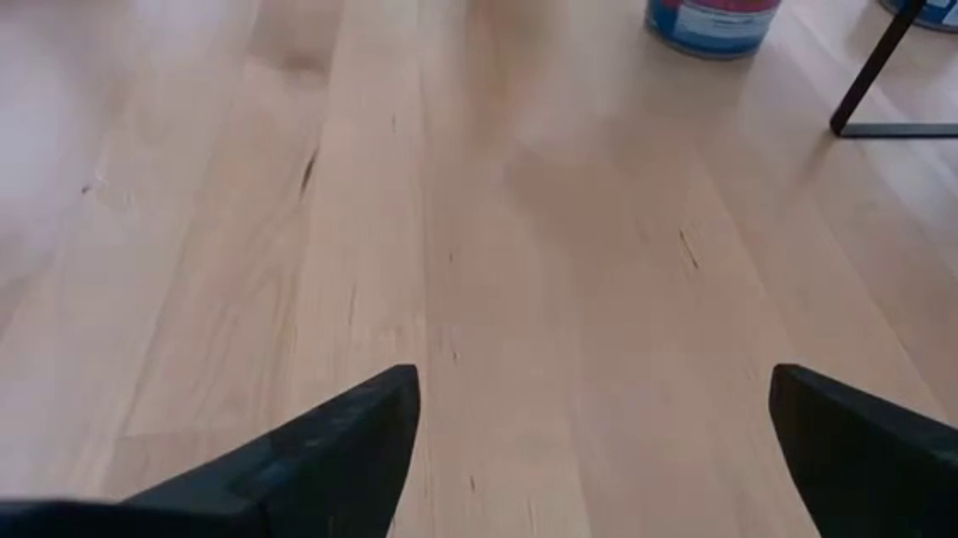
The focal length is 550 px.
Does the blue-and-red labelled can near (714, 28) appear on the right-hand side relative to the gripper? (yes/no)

yes

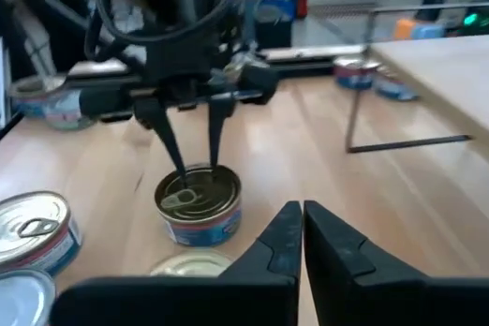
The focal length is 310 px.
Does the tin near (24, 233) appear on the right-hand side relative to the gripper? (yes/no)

no

